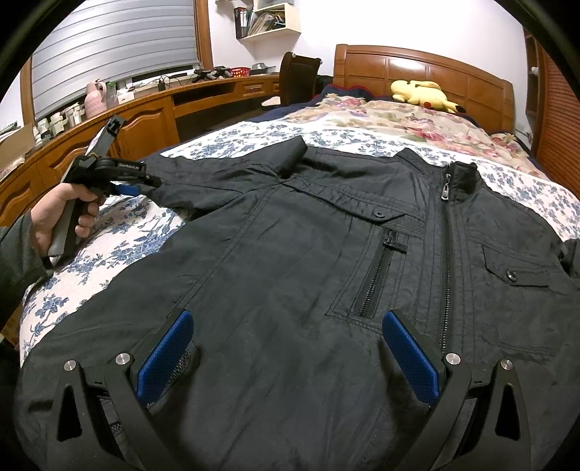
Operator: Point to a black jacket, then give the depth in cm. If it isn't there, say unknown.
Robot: (308, 253), 17.9 centimetres
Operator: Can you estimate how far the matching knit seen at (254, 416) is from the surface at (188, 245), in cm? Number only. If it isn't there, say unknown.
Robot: unknown
